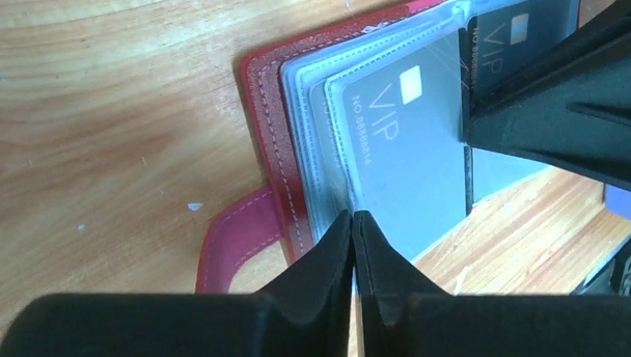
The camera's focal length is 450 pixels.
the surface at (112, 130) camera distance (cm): 11.1
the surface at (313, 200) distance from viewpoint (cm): 14.6
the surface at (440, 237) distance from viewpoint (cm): 19.1
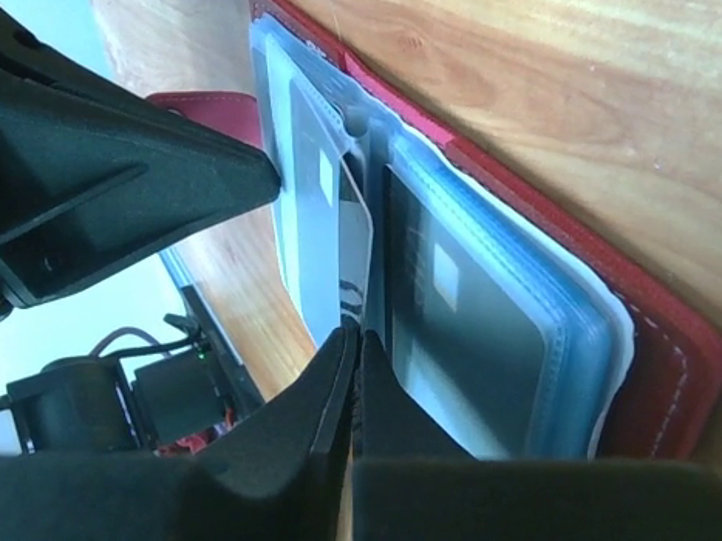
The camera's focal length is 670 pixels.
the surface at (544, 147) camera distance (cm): 9.9
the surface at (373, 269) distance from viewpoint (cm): 14.5
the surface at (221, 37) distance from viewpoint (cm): 24.0
